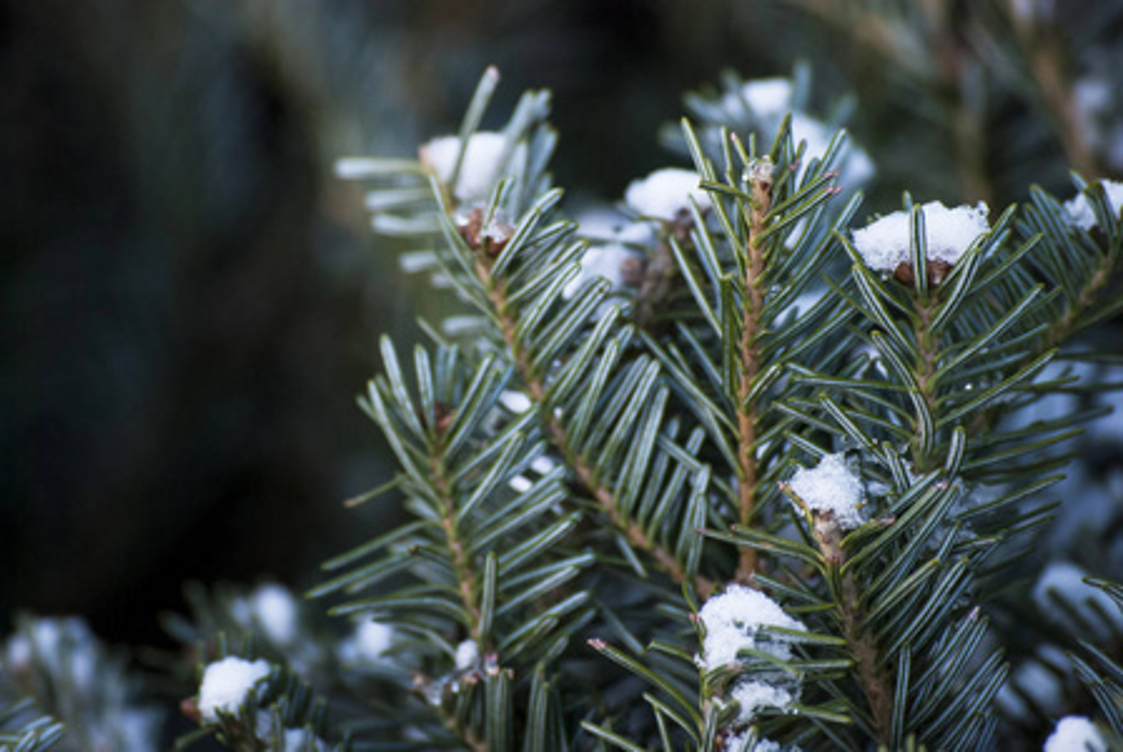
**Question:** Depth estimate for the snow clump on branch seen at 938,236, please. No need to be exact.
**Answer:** approximately 27 cm

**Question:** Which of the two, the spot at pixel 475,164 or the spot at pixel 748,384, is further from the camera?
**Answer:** the spot at pixel 475,164

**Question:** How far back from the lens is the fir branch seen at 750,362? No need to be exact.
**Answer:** approximately 28 cm

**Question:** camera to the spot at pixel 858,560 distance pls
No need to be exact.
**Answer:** approximately 26 cm

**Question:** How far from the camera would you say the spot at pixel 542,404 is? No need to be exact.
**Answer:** approximately 29 cm

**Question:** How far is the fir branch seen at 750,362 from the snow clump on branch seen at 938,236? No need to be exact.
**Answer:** approximately 4 cm

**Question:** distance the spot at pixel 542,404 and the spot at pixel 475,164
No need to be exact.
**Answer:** approximately 7 cm

